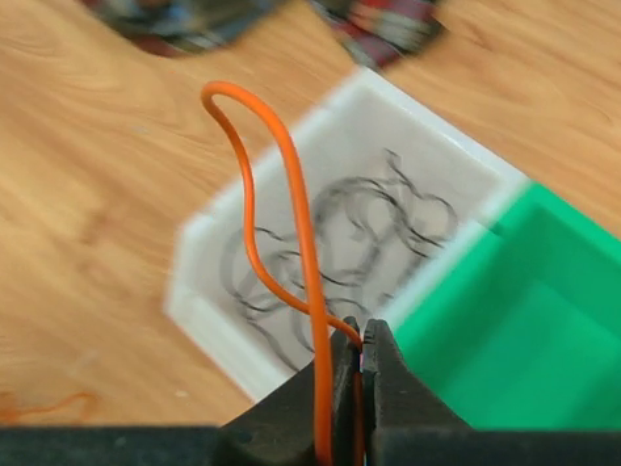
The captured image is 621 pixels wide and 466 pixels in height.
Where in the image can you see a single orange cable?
(301, 210)

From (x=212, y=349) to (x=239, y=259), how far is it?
0.054m

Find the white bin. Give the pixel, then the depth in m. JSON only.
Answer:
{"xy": [218, 315], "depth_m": 0.321}

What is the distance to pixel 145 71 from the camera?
1.551ft

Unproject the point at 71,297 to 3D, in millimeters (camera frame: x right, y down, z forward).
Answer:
(-156, 43, 397)

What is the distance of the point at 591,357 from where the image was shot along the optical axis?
308 mm

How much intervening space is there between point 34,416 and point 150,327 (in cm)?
8.5

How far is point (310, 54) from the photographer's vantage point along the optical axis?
45.0 centimetres

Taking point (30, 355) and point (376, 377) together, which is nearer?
point (376, 377)

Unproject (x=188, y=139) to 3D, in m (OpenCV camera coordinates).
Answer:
(-0.087, -0.068, 0.436)

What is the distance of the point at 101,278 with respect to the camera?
0.399 meters

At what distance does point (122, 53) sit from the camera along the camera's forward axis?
0.485m

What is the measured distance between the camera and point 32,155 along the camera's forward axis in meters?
0.456

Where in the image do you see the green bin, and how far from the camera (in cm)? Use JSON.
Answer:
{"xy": [573, 315], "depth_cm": 32.0}

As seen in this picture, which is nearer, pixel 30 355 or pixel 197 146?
pixel 30 355

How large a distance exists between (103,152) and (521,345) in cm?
32.8

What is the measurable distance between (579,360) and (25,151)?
42.0cm

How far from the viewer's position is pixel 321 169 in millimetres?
350

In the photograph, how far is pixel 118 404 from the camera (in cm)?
35.8
